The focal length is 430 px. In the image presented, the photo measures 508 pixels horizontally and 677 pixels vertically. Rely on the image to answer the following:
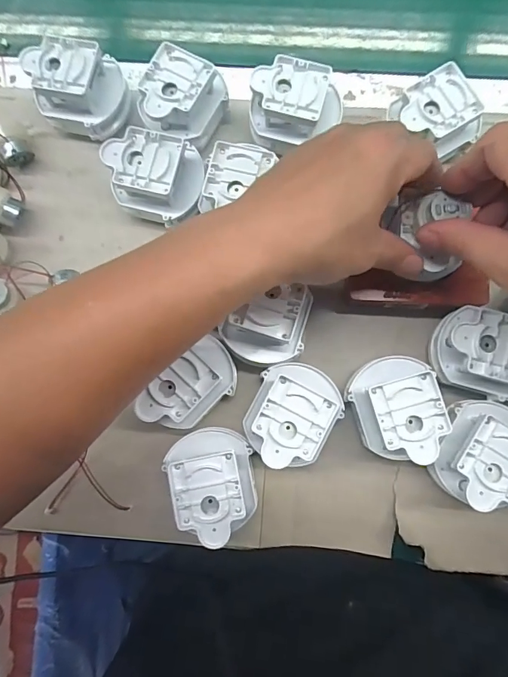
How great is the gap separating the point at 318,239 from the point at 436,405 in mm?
145

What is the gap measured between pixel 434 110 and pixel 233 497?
0.30 m

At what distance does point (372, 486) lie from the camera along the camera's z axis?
0.32 meters

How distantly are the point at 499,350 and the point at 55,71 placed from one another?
0.37 m

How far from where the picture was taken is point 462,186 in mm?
243

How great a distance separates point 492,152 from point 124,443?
319mm

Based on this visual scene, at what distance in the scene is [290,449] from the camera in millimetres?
275

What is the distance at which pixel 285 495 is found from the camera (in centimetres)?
32.2

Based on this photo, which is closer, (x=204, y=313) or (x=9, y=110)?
(x=204, y=313)

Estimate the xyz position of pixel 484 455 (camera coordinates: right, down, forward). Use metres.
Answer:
(0.147, 0.075, 0.273)

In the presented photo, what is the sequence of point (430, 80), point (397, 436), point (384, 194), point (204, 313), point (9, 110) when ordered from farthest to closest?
1. point (9, 110)
2. point (430, 80)
3. point (397, 436)
4. point (384, 194)
5. point (204, 313)

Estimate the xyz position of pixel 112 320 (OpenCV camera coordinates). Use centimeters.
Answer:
(-6.4, -0.8, 19.3)

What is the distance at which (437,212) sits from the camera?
0.845ft

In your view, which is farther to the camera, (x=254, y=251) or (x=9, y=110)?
(x=9, y=110)

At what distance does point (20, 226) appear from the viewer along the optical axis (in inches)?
13.54

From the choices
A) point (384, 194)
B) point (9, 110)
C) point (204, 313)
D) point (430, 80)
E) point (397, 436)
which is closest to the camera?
point (204, 313)

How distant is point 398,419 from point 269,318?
0.11 metres

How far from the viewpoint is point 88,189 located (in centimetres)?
35.5

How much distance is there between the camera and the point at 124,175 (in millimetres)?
303

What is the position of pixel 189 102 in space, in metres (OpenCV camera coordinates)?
(-0.047, -0.171, 0.309)

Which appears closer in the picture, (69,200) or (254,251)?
(254,251)

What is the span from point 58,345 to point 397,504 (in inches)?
10.13

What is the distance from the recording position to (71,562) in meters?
0.49
